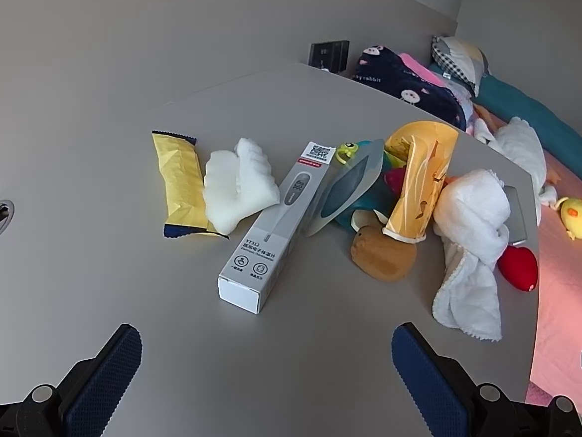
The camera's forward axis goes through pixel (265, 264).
Q1. Estimate where the yellow snack wrapper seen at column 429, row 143 is relative to the camera in 3D, returning x, y, z in millimetres with axes x forward, y right, z down.
A1. (163, 99, -65)

